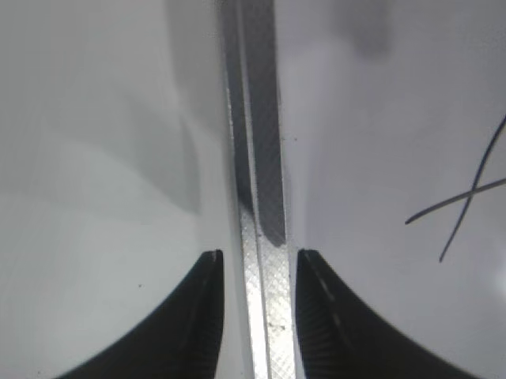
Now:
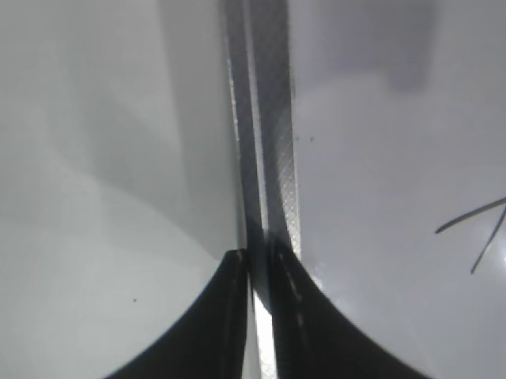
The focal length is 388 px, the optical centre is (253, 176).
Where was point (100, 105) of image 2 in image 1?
[127, 113]
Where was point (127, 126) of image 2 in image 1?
[149, 131]
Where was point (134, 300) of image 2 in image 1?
[147, 286]
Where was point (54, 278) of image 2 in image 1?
[79, 263]
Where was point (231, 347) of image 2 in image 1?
on the gripper
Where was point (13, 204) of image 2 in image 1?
[49, 196]
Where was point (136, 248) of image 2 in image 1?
[151, 238]
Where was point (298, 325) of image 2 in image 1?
on the gripper
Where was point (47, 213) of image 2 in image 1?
[77, 205]
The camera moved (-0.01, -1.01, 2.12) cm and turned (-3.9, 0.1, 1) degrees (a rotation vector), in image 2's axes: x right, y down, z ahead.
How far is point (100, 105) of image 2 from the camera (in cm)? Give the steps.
Match in image 1: (127, 113)
Lens distortion: small
Corrected for the turn = (127, 113) rotated by (3.9, -0.1, -1) degrees = (123, 88)
Parallax in x = 123 - 100 = 23 px
Pixels from centre = 123 - 253 = -130 px
Depth = (focal length * move right - pixels from centre * move ahead) / parallax = (388 * (-0.01) - (-130) * 2.12) / 23 = (-3.88 - (-275.6)) / 23 = 271.72 / 23 = 11.8 cm
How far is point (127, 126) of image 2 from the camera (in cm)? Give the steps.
Match in image 1: (149, 131)
Lens distortion: small
Corrected for the turn = (149, 131) rotated by (3.9, -0.1, -1) degrees = (146, 106)
Parallax in y = 106 - 126 = -20 px
Pixels from centre = 106 - 176 = -70 px
Depth = (focal length * move down - pixels from centre * move ahead) / parallax = (388 * (-1.01) - (-70) * 2.12) / (-20) = (-391.88 - (-148.4)) / (-20) = -243.48 / (-20) = 12.2 cm
